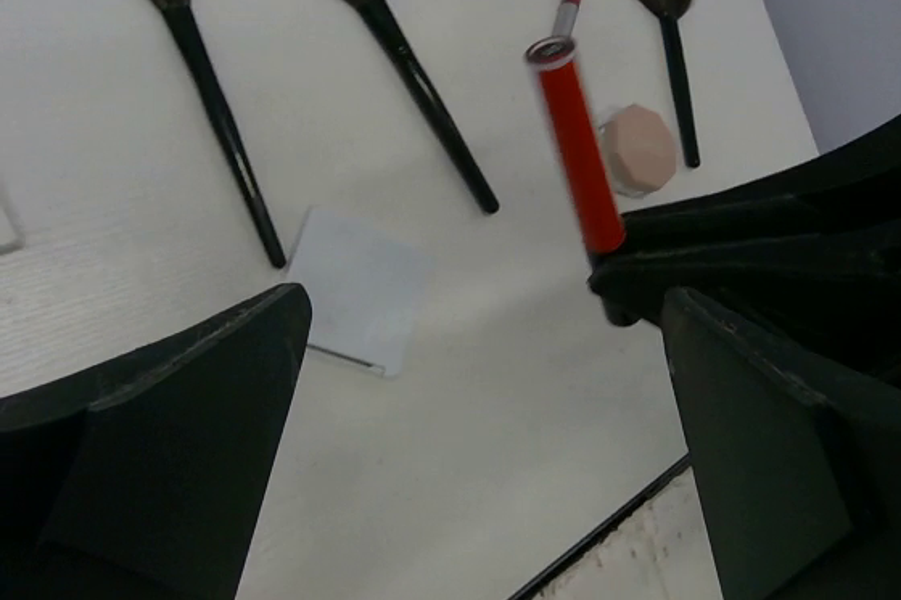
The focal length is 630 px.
The red lip tube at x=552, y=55 closer than 10 cm to the fingertips? Write 1 for yes and 0 for no. Answer: 1
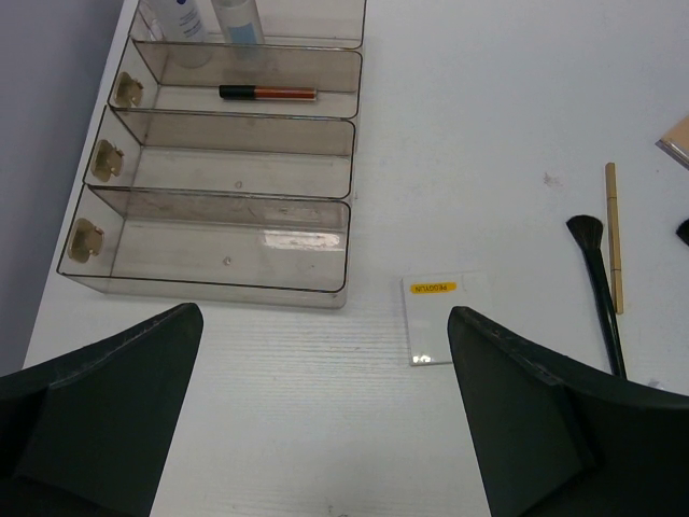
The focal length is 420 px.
The white bottle at x=248, y=27 closer than 80 cm to the fingertips? Write 1 for yes and 0 for no. Answer: 1
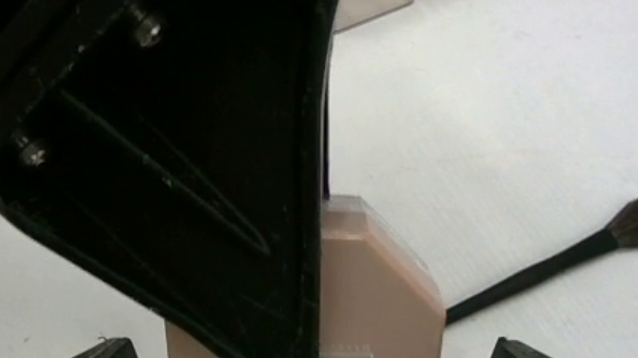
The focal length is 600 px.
The black brush handle at x=601, y=244 closer than 40 cm to the fingertips? Write 1 for yes and 0 for no. Answer: 1
